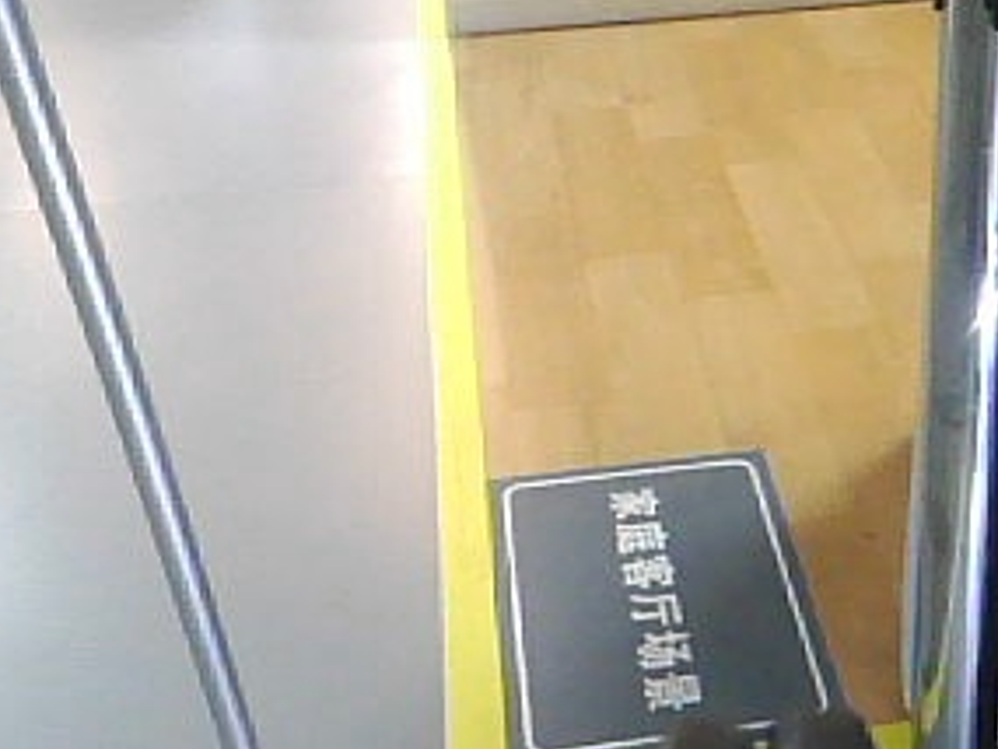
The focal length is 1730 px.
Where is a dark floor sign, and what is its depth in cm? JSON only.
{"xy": [653, 586], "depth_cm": 172.7}
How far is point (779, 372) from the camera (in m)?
2.066
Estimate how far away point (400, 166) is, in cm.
256.8
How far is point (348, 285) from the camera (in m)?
2.269
